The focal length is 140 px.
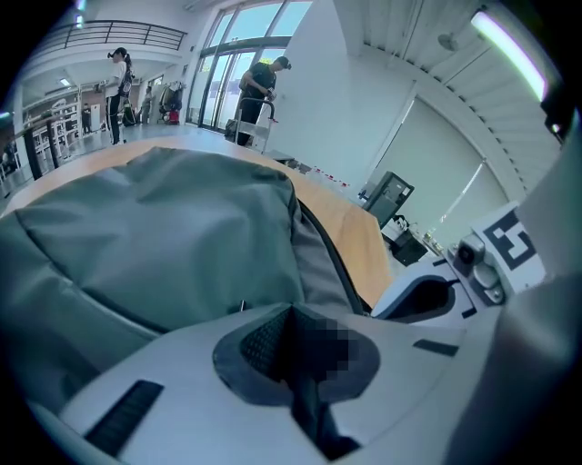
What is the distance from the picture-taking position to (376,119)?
5.147ft

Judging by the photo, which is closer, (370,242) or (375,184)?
(370,242)

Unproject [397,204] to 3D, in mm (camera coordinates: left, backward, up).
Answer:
(-1517, -1617, 426)

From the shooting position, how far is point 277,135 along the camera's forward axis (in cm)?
232.8

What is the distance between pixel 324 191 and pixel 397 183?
1.739 m

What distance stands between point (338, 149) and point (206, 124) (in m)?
3.880

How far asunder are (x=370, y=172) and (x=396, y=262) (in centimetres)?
166.5

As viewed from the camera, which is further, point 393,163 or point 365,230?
point 393,163

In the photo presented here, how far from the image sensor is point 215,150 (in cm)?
47.0

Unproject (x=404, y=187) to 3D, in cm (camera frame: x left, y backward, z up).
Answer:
(-153.7, -147.8, 64.0)

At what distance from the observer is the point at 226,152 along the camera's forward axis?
19.18 inches

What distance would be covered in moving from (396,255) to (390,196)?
3.874 feet

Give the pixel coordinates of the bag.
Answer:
[165, 228]

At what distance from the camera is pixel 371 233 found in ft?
1.285

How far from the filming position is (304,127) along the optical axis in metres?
2.083

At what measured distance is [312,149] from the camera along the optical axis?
2230 millimetres

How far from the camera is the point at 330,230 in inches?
12.55

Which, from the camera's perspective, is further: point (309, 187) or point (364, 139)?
point (364, 139)
